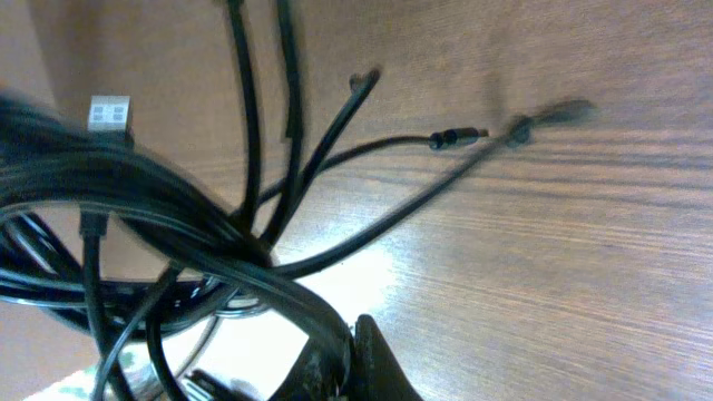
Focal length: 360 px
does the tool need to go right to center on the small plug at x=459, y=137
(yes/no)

yes

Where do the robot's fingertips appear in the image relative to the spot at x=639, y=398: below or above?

In the image, the robot's fingertips are above the spot at x=639, y=398.

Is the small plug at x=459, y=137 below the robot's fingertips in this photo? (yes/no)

No.

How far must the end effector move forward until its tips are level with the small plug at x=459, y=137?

Close to 148 millimeters.

